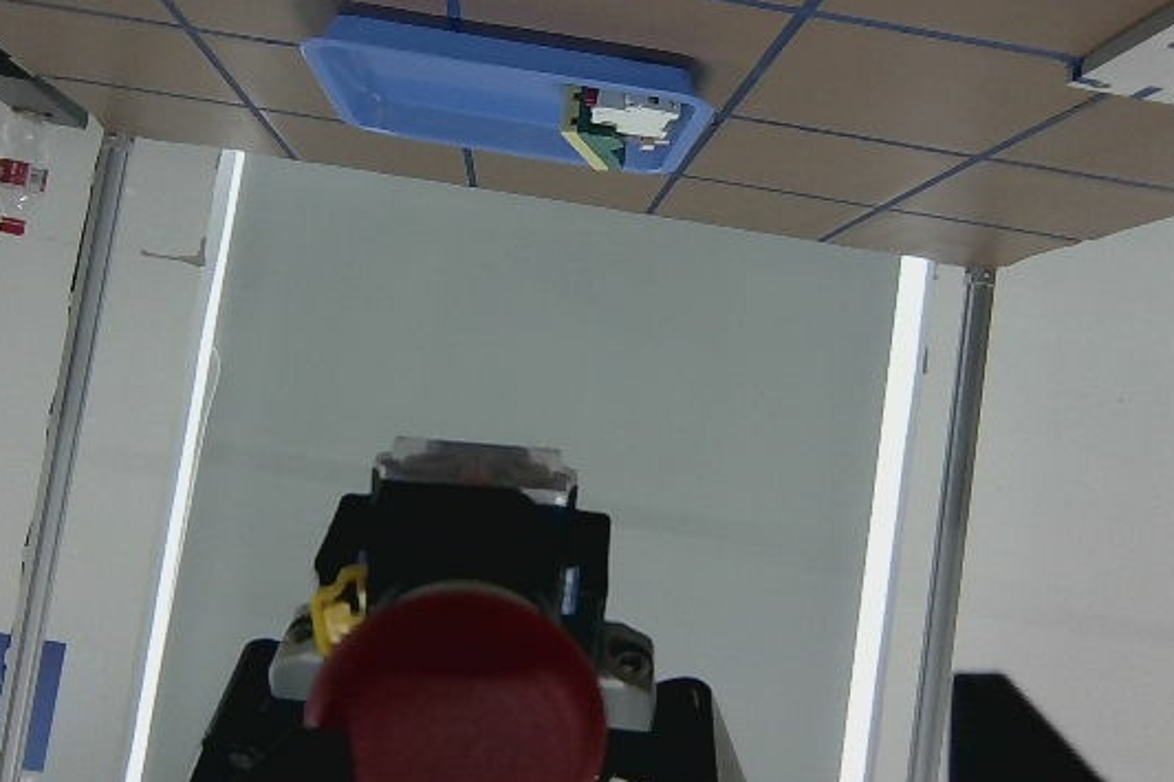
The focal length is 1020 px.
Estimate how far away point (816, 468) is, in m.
2.50
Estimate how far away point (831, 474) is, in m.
2.50
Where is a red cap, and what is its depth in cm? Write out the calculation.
Position in the image: (461, 697)
Edges: (353, 776), (591, 666)
Size in the image = sqrt((591 - 353)^2 + (776 - 666)^2) = 262 px
True size: about 3.2 cm
Distance = focal length * true size / size in the image = 1020 * 3.2 / 262 = 12.5 cm
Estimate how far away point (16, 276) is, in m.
2.49
